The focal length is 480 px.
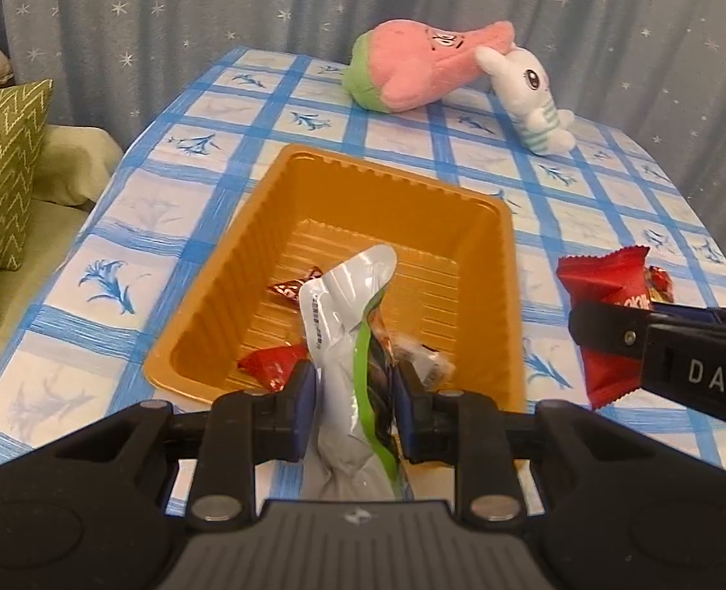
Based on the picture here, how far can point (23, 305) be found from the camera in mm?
686

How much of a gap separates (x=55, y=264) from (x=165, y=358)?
0.71 m

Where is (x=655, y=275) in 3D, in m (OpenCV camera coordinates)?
(0.340, -0.017, 0.479)

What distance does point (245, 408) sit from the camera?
94 mm

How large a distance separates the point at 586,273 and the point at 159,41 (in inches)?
36.83

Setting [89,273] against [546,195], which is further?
[546,195]

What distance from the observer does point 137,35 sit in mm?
767

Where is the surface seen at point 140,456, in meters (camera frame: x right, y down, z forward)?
(-0.039, 0.029, 0.074)

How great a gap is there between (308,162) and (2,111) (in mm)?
682

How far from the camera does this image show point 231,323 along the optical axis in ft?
1.05

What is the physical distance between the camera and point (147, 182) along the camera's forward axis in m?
0.44

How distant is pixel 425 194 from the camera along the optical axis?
1.385ft

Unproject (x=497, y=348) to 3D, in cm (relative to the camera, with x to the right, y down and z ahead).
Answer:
(9.1, 3.7, 31.4)

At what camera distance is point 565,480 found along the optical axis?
73 millimetres

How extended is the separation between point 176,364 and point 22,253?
2.465 ft

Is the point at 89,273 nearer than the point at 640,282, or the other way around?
the point at 640,282

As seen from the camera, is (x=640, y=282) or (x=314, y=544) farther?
(x=640, y=282)

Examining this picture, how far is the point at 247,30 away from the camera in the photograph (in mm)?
782

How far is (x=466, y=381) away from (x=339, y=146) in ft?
1.13

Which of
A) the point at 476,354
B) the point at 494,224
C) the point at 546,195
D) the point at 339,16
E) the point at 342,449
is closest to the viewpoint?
the point at 342,449

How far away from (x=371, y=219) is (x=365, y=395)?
0.32m

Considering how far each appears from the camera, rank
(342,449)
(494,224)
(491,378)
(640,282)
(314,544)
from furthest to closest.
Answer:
1. (494,224)
2. (491,378)
3. (640,282)
4. (342,449)
5. (314,544)

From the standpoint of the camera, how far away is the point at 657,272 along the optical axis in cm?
47.9
